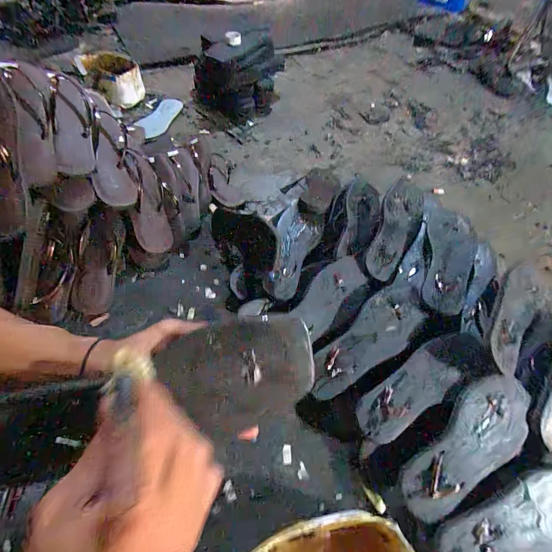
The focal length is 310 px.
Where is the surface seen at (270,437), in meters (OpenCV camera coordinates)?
(-0.009, 0.235, 0.449)

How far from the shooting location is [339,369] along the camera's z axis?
1.519ft

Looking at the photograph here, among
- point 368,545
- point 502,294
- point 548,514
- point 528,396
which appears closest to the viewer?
point 368,545

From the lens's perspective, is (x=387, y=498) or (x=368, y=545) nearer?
(x=368, y=545)

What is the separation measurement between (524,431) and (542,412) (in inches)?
1.53

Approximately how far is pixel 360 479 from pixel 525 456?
0.213m

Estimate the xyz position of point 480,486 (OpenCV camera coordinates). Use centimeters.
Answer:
(25.5, 26.1, 38.4)

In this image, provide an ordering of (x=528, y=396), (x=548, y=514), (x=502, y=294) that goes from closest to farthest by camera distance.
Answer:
(x=548, y=514) < (x=528, y=396) < (x=502, y=294)

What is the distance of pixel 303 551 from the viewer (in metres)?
0.343

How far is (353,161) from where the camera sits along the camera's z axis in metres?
0.862

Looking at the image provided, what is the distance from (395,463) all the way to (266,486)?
0.178m

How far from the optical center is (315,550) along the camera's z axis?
0.342m

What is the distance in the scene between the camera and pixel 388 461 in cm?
41.7

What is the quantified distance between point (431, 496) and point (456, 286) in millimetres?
315

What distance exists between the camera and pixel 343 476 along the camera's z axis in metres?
0.421

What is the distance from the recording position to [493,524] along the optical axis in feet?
1.182

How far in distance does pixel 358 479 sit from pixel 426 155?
846mm

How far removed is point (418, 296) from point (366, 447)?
0.838 ft

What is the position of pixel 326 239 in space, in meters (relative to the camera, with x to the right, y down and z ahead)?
(0.099, -0.071, 0.602)

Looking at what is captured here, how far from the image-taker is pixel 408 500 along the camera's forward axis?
0.388 meters

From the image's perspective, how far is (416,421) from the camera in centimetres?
42.8

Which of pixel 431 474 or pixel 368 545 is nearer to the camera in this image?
pixel 368 545

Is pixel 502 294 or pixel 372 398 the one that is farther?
pixel 502 294
